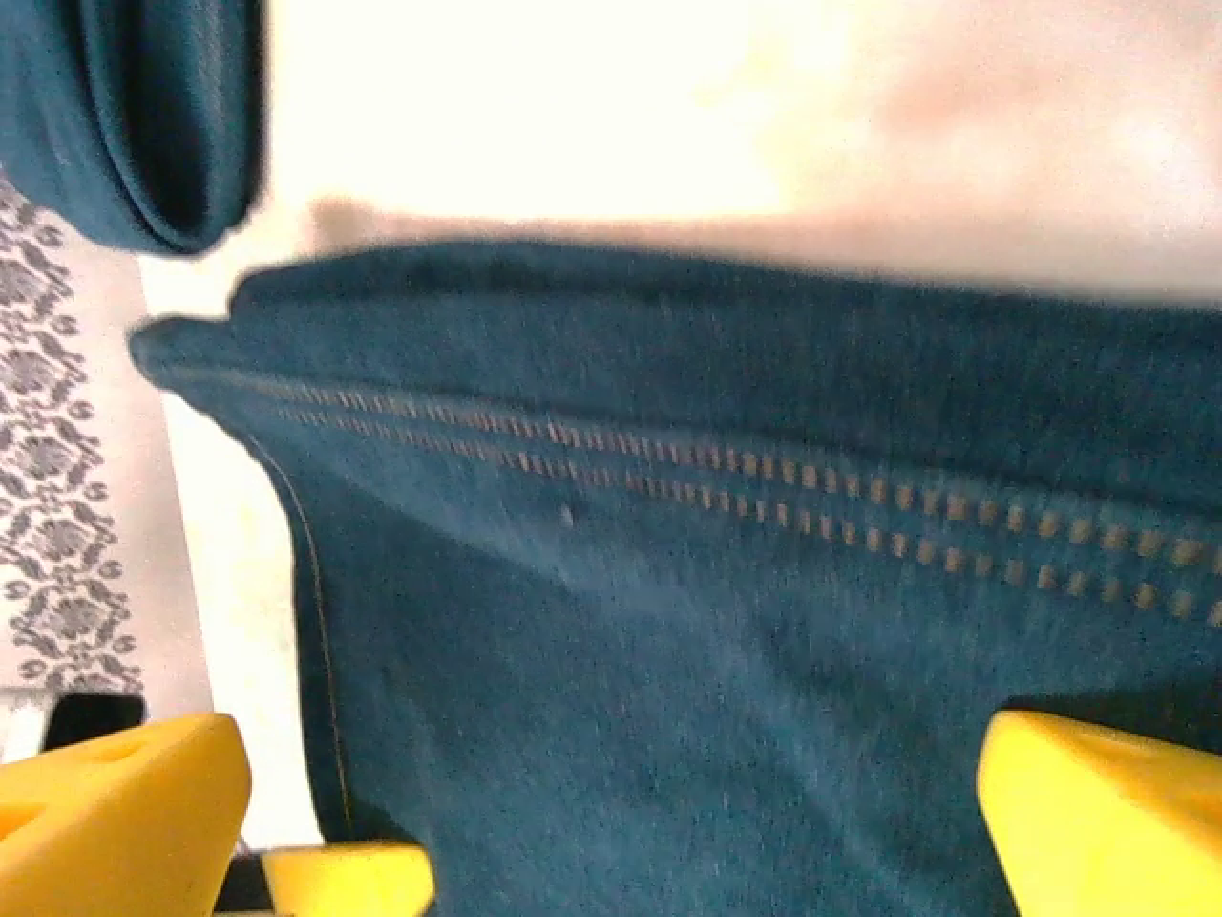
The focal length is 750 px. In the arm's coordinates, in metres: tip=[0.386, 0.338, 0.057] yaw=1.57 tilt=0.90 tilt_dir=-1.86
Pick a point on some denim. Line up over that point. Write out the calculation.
Denim: at (690, 554)
Going straight down, the gripper lands at: (800, 659)
Gap right in the image: about -0.022 m
Gap up in the image: about 0.011 m
Image right, in the arm's axes = (cos(yaw), sin(yaw)) = (cos(1.57), sin(1.57)) = (0.001, 1.000)
Image up, in the arm's axes = (-sin(yaw), cos(yaw)) = (-1.000, 0.001)
Move = gap right * image right + gap up * image up = -0.022 * (0.001, 1.000) + 0.011 * (-1.000, 0.001) = (-0.011, -0.022) m
New position = tip + move = (0.386, 0.338) + (-0.011, -0.022) = (0.375, 0.316) m
Distance to move = sqrt((-0.011)^2 + (-0.022)^2) = 0.025 m
Already lined up (within 0.02 m)? 0.025 >= 0.02, so no
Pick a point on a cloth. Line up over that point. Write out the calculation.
Cloth: at (128, 100)
Going straight down, the gripper lands at: (800, 659)
Gap right in the image: about -0.259 m
Gap up in the image: about 0.122 m
Image right, in the arm's axes = (cos(yaw), sin(yaw)) = (cos(1.57), sin(1.57)) = (0.001, 1.000)
Image up, in the arm's axes = (-sin(yaw), cos(yaw)) = (-1.000, 0.001)
Move = gap right * image right + gap up * image up = -0.259 * (0.001, 1.000) + 0.122 * (-1.000, 0.001) = (-0.122, -0.259) m
New position = tip + move = (0.386, 0.338) + (-0.122, -0.259) = (0.264, 0.079) m
Distance to move = sqrt((-0.122)^2 + (-0.259)^2) = 0.286 m
Already lined up (within 0.02 m)? 0.286 >= 0.02, so no
